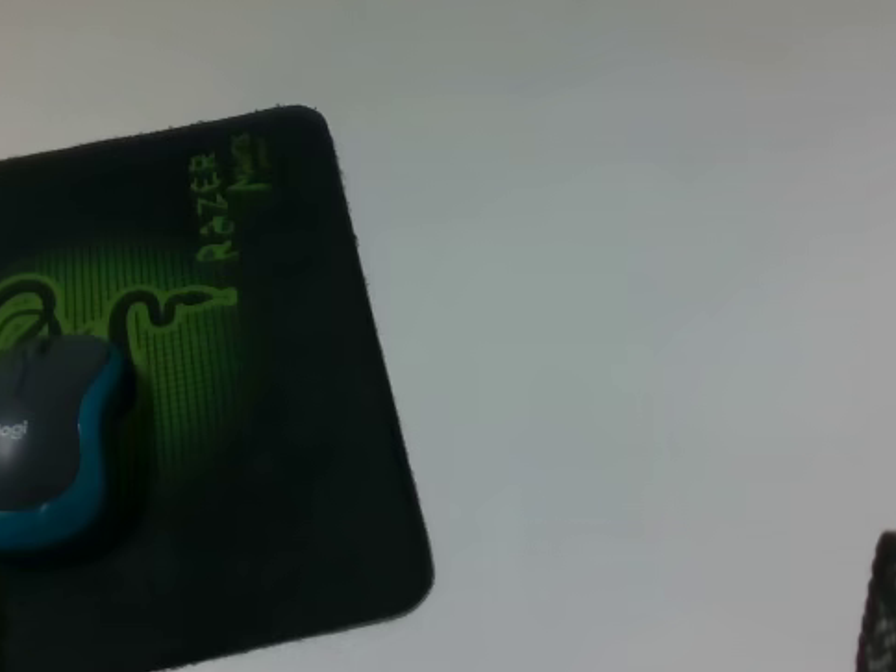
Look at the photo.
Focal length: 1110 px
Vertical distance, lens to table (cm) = 36
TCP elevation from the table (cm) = 24
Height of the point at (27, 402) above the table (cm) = 4
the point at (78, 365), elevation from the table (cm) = 3
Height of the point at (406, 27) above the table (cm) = 0
